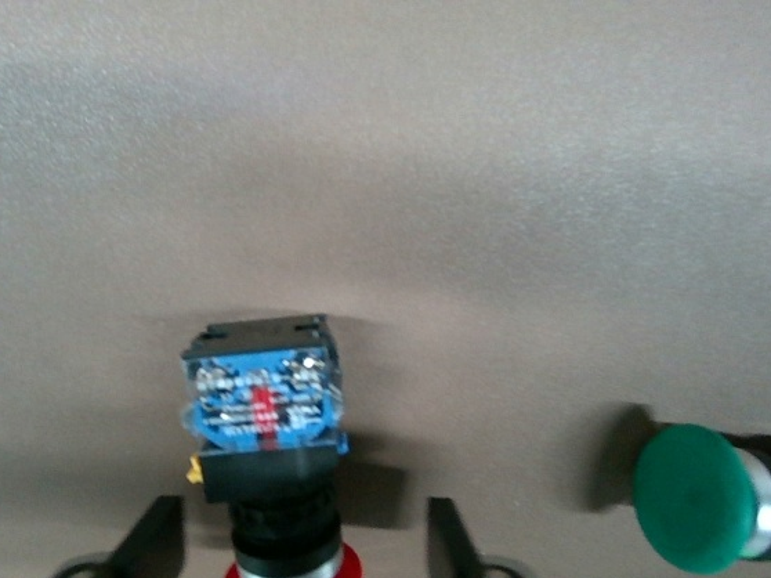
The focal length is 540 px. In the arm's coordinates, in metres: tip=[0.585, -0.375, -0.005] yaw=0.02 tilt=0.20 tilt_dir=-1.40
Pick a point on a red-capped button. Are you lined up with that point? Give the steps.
Red-capped button: pixel (272, 484)
Spot straight below the gripper: (305, 540)
Error right in the picture ≈ -0.005 m
Error up in the picture ≈ 0.036 m
Picture right, in the arm's axes = (cos(yaw), sin(yaw)) = (cos(0.02), sin(0.02)) = (1.000, 0.020)
Picture up, in the arm's axes = (-sin(yaw), cos(yaw)) = (-0.020, 1.000)
Move = error right × picture right + error up × picture up = -0.005 × (1.000, 0.020) + 0.036 × (-0.020, 1.000) = (-0.006, 0.036) m
Goal = tip + move = (0.585, -0.375) + (-0.006, 0.036) = (0.579, -0.339) m
Length of the move = √((-0.006)² + 0.036²) = 0.036 m
Lined up (within 0.02 m)? 0.036 ≥ 0.02, so no
